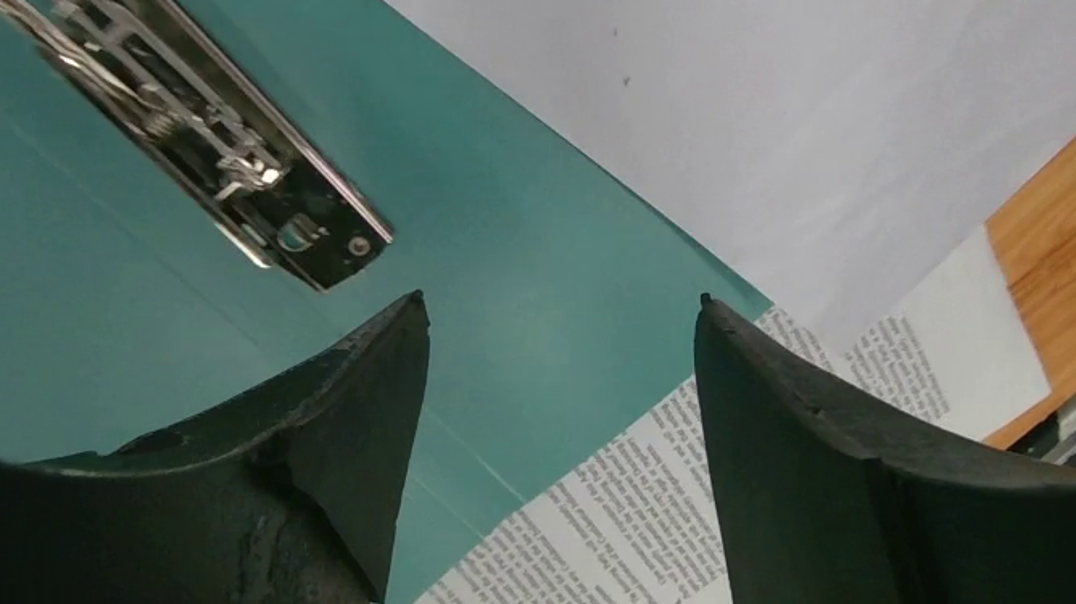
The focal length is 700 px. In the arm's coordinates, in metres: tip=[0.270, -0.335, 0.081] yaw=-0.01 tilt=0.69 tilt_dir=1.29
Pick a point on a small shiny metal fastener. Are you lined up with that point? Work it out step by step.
Small shiny metal fastener: pixel (124, 42)
Where the gripper would land if it went straight down: (509, 232)
Offset right in the picture ~ -0.101 m
Offset up in the picture ~ 0.056 m
Picture right, in the arm's axes = (cos(yaw), sin(yaw)) = (cos(-0.01), sin(-0.01)) = (1.000, -0.010)
Picture up, in the arm's axes = (-sin(yaw), cos(yaw)) = (0.010, 1.000)
Move = offset right * picture right + offset up * picture up = -0.101 * (1.000, -0.010) + 0.056 * (0.010, 1.000) = (-0.100, 0.057) m
Target = tip + move = (0.270, -0.335) + (-0.100, 0.057) = (0.170, -0.278) m
Length of the move = sqrt((-0.100)**2 + 0.057**2) = 0.115 m
Lined up (within 0.02 m)? 0.115 >= 0.02, so no
